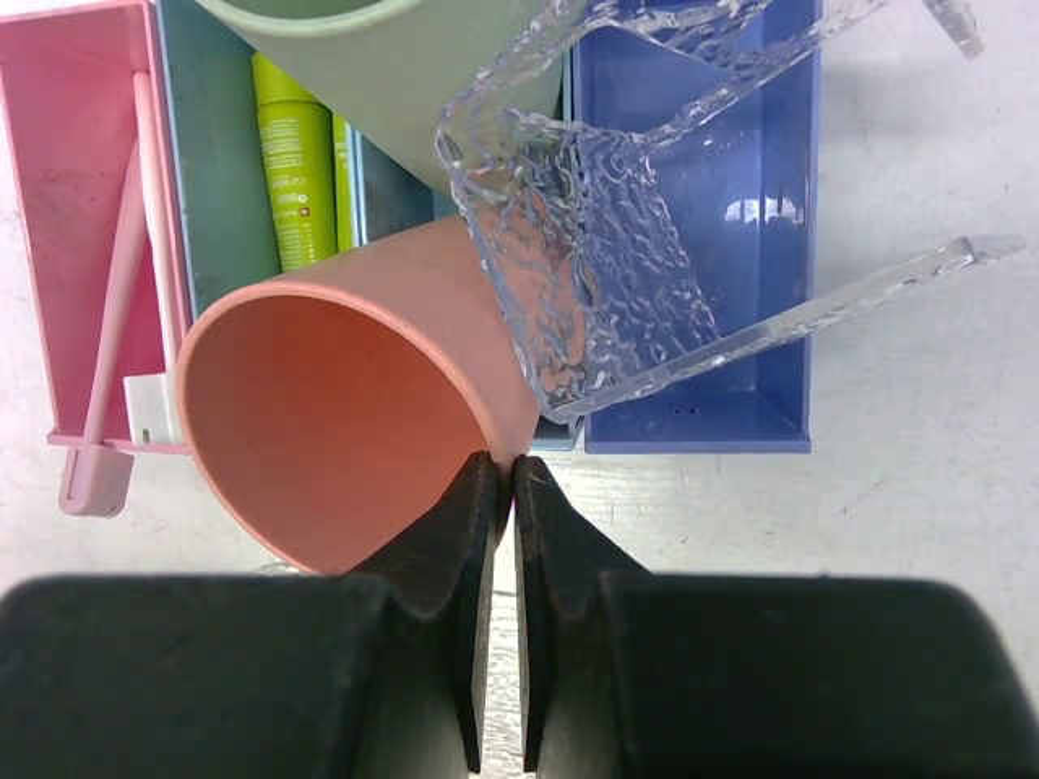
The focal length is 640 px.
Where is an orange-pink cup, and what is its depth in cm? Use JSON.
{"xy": [341, 385], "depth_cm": 19.8}
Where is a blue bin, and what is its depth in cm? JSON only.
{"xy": [741, 206], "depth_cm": 26.1}
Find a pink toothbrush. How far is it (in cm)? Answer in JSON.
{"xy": [94, 479], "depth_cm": 24.9}
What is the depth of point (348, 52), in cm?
12.7
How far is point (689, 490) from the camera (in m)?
0.293
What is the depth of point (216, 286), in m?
0.255
